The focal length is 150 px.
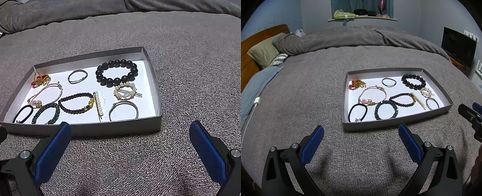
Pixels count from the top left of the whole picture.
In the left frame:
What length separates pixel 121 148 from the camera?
0.633ft

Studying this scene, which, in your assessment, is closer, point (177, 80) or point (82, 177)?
point (82, 177)

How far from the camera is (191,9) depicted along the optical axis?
584 millimetres

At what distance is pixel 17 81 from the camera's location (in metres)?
0.356

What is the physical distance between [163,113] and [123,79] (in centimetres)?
10.0

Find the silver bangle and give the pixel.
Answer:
[123,110]

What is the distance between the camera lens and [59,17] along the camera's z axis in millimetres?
683

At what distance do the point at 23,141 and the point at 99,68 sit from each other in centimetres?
21.8

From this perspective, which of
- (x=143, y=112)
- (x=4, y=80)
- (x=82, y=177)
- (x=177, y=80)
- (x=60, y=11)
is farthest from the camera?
(x=60, y=11)

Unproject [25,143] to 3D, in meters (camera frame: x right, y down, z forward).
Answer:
(-0.168, 0.083, 0.213)

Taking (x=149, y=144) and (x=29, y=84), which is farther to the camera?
(x=29, y=84)

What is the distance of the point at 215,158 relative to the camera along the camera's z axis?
0.063 meters

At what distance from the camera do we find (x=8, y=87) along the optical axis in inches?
13.34

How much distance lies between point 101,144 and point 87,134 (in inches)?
0.94

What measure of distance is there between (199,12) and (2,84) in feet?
2.992

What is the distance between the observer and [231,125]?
6.95 inches

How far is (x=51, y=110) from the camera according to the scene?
0.263 meters

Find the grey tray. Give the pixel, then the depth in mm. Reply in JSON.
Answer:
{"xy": [82, 129], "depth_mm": 196}

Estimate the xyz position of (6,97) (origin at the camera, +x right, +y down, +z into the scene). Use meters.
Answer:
(-0.309, 0.008, 0.311)
